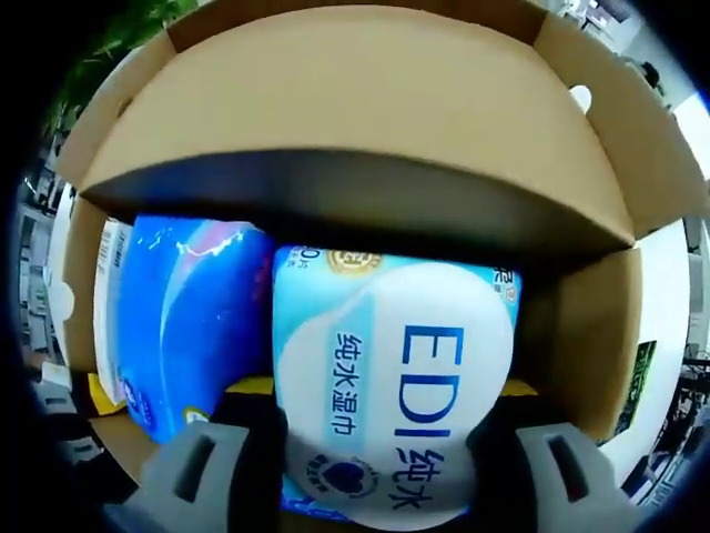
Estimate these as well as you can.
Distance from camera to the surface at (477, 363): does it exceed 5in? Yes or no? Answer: No
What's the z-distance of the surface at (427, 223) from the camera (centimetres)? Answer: 6.6
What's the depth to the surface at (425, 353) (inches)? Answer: 2.6
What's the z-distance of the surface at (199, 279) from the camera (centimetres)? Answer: 6.6
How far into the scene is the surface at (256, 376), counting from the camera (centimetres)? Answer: 8.2
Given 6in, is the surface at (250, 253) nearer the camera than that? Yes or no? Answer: Yes
